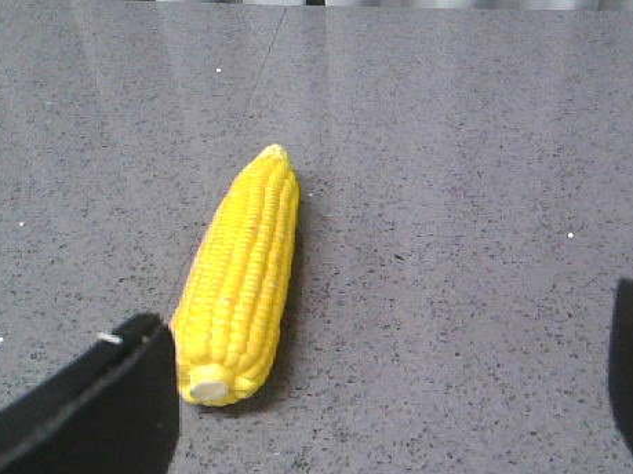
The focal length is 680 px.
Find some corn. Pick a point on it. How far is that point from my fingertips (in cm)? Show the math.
Where the fingertips would meet: pixel (401, 357), depth ~ 11.7 cm
Corn: pixel (225, 324), depth ~ 29.5 cm
Ahead = object depth - fingertip depth = 29.5 - 11.7 = 17.8 cm
Right of the fingertips ~ -7.2 cm
Down from the fingertips ~ 3.4 cm
Distance = sqrt(ahead**2 + right**2 + down**2) = sqrt(17.8**2 + (-7.2)**2 + 3.4**2) = 19.5 cm
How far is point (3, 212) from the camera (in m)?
0.42
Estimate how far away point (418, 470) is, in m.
0.29
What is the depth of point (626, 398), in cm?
11.2
